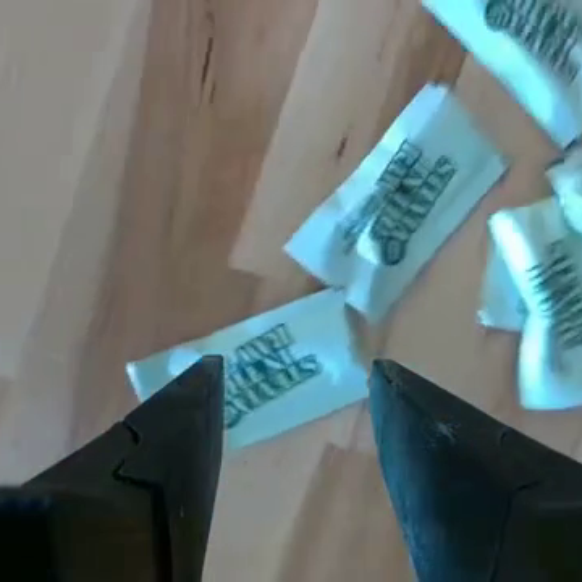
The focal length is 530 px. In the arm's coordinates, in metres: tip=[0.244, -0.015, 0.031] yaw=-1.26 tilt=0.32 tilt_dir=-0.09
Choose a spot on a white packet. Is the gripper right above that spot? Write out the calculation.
White packet: pixel (295, 371)
Where the gripper would land: (277, 358)
Gap right in the picture: about 0.006 m
Gap up in the picture: about -0.004 m
Picture right, in the arm's axes = (cos(yaw), sin(yaw)) = (cos(-1.26), sin(-1.26)) = (0.306, -0.952)
Picture up, in the arm's axes = (-sin(yaw), cos(yaw)) = (0.952, 0.306)
Move = gap right * picture right + gap up * picture up = 0.006 * (0.306, -0.952) + (-0.004) * (0.952, 0.306) = (-0.002, -0.007) m
Target = tip + move = (0.244, -0.015) + (-0.002, -0.007) = (0.242, -0.022) m
Length of the move = sqrt((-0.002)^2 + (-0.007)^2) = 0.007 m
Lined up (within 0.02 m)? 0.007 < 0.02, so yes
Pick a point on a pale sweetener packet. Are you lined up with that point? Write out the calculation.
Pale sweetener packet: pixel (371, 236)
Where the gripper would land: (277, 358)
Gap right in the picture: about 0.027 m
Gap up in the picture: about 0.033 m
Picture right, in the arm's axes = (cos(yaw), sin(yaw)) = (cos(-1.26), sin(-1.26)) = (0.306, -0.952)
Picture up, in the arm's axes = (-sin(yaw), cos(yaw)) = (0.952, 0.306)
Move = gap right * picture right + gap up * picture up = 0.027 * (0.306, -0.952) + 0.033 * (0.952, 0.306) = (0.040, -0.016) m
Target = tip + move = (0.244, -0.015) + (0.040, -0.016) = (0.284, -0.031) m
Length of the move = sqrt(0.040^2 + (-0.016)^2) = 0.043 m
Lined up (within 0.02 m)? 0.043 >= 0.02, so no
